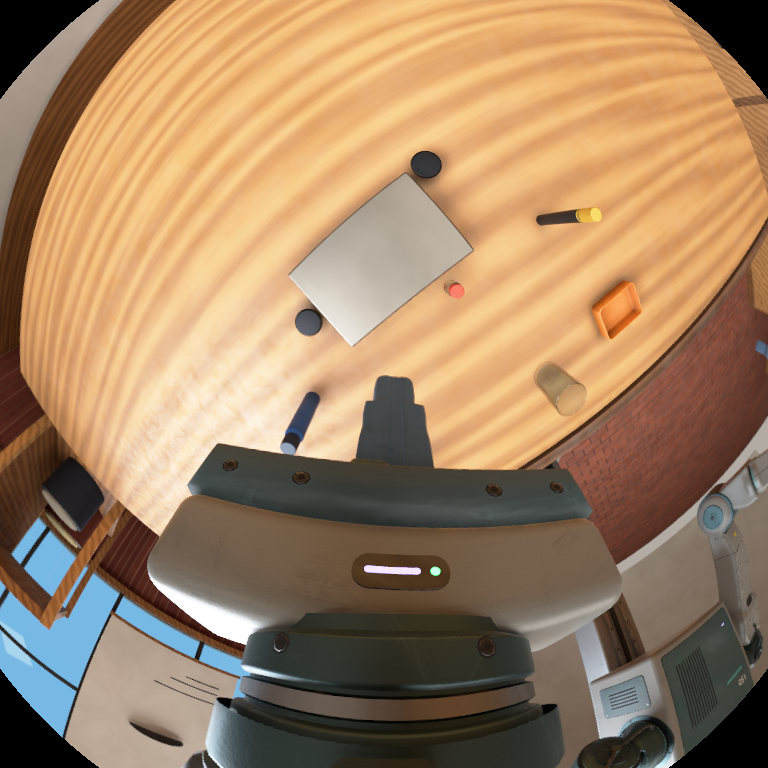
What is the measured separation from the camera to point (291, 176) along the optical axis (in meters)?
0.305

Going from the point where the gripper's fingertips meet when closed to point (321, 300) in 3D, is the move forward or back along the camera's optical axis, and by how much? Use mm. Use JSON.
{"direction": "forward", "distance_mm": 186}

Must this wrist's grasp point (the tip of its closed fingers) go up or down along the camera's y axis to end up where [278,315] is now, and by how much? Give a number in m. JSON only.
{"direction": "up", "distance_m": 0.105}

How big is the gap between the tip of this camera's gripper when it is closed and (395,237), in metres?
0.233

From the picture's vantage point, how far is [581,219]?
22.2 centimetres

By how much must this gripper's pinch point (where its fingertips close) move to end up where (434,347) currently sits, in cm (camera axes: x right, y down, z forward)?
(6.8, -5.7, 24.6)

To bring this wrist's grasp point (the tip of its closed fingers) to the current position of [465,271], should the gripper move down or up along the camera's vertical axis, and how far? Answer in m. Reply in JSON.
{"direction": "up", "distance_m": 0.157}

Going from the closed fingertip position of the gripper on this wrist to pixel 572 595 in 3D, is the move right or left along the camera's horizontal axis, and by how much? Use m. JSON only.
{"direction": "right", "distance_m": 0.034}

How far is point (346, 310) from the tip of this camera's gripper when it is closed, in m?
0.219

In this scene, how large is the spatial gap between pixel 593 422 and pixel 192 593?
601 mm

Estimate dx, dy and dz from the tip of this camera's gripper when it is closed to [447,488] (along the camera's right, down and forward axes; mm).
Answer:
(11, 22, -94)

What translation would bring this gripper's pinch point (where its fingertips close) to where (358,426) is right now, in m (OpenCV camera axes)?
(-0.048, 0.066, 0.311)

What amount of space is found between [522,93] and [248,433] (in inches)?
28.84

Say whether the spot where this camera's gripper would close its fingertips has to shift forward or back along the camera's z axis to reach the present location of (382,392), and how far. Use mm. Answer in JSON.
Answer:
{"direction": "back", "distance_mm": 23}

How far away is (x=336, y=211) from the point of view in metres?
0.329

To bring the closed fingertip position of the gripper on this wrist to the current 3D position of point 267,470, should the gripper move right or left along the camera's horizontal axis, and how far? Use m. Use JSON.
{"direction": "left", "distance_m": 0.036}

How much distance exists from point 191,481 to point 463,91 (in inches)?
19.22

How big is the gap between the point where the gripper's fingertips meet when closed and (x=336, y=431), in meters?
0.338

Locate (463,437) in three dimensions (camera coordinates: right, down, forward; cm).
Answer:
(13.7, 9.2, 47.9)

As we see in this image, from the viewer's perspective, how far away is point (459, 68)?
0.712 ft
